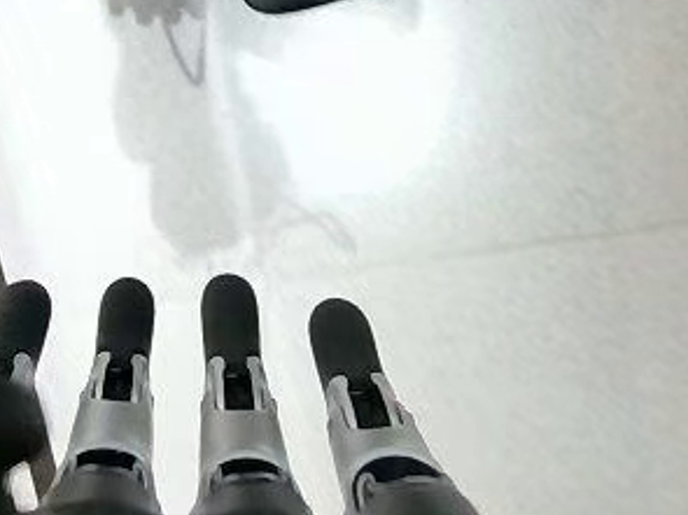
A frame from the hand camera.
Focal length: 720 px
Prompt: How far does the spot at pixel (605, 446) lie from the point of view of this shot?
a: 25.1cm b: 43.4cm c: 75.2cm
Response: c

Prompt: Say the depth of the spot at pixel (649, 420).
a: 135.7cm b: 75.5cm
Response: b

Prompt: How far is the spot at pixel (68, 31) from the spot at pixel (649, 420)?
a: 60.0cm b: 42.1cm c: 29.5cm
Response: a

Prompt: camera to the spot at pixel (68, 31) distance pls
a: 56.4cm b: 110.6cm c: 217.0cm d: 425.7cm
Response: a

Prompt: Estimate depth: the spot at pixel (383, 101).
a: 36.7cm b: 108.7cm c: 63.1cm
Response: c

